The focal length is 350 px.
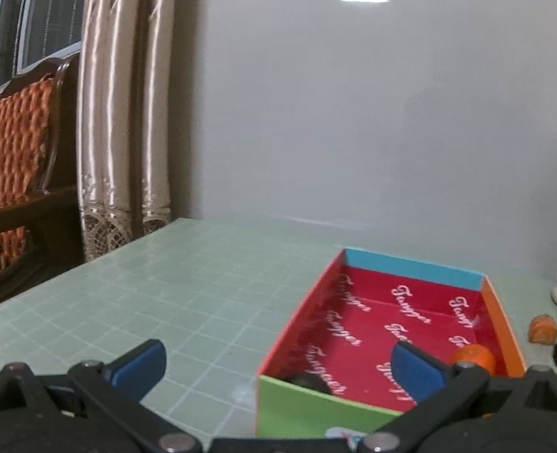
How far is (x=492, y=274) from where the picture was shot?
1.551 feet

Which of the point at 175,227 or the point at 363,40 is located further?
the point at 175,227

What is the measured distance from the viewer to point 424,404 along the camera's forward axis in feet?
0.223

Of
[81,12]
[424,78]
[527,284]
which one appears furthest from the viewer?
[81,12]

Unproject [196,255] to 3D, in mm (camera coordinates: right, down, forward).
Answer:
(-119, 41, 490)

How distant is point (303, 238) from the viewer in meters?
0.588

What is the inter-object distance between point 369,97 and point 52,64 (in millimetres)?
769

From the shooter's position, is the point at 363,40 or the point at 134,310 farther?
the point at 363,40

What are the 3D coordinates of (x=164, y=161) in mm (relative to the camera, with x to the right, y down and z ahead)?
(-223, -131, 647)

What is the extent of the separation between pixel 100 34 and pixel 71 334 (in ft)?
1.875

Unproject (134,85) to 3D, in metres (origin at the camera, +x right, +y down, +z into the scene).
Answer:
(-0.276, -0.279, 0.589)

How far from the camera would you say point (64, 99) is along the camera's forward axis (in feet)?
2.055

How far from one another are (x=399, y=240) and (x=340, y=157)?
17.9cm

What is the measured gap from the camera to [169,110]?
69.4 cm

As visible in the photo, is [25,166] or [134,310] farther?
[25,166]

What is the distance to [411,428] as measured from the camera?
0.194ft

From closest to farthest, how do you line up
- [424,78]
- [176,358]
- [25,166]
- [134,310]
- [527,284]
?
[176,358] → [134,310] → [527,284] → [424,78] → [25,166]

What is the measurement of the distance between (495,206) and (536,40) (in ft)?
1.046

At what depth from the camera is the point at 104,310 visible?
0.323 m

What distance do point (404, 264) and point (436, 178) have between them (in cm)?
25.4

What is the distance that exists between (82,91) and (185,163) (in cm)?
27.6

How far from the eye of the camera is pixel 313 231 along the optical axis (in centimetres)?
63.7

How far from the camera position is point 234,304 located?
1.171 feet
